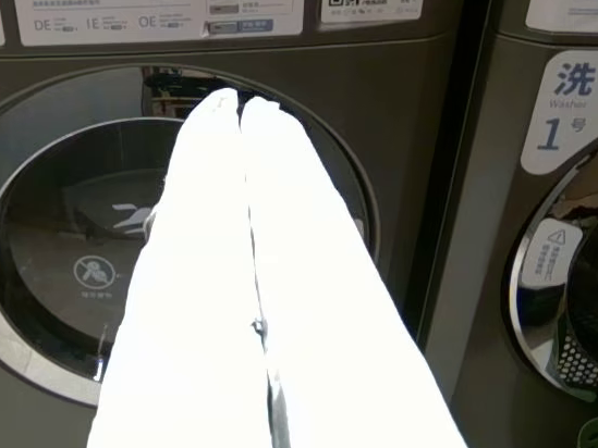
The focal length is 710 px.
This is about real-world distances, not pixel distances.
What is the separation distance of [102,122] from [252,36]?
186 millimetres

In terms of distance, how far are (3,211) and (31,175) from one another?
0.062 meters

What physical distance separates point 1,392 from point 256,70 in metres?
0.599

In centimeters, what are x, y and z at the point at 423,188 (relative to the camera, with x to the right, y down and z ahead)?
(14.1, -4.4, 88.0)

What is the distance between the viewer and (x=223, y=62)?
0.714 m

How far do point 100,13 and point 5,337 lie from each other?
475 mm

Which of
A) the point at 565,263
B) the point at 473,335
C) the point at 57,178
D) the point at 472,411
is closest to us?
the point at 57,178

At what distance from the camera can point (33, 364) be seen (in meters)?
0.940

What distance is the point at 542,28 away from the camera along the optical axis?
0.738 meters

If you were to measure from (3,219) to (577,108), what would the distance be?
641 mm

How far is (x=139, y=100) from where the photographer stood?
2.402 feet

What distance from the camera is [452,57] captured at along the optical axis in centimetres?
81.7

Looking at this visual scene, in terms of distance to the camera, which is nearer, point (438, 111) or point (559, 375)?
point (438, 111)

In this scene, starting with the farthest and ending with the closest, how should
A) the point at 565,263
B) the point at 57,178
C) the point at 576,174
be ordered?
1. the point at 565,263
2. the point at 576,174
3. the point at 57,178

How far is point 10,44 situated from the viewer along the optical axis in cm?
65.8

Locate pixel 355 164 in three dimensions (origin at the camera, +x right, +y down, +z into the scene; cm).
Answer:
(6.0, -6.9, 83.0)

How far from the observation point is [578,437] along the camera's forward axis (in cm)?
105.4

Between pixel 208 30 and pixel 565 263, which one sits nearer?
pixel 208 30

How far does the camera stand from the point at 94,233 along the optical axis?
2.759 ft

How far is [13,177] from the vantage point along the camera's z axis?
0.768 meters

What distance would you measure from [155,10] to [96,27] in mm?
60

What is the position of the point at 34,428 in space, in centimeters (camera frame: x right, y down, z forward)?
(-39.2, 30.5, 103.3)

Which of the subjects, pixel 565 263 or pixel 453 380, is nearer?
pixel 565 263
